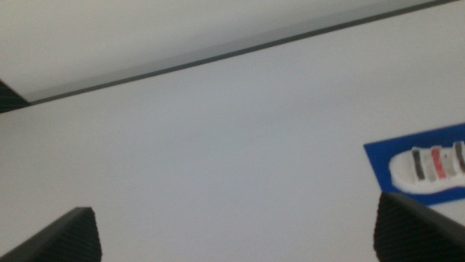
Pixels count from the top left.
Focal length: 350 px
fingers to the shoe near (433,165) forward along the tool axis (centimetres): 30.9
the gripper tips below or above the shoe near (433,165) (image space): below
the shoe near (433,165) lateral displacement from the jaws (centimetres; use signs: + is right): 26.9
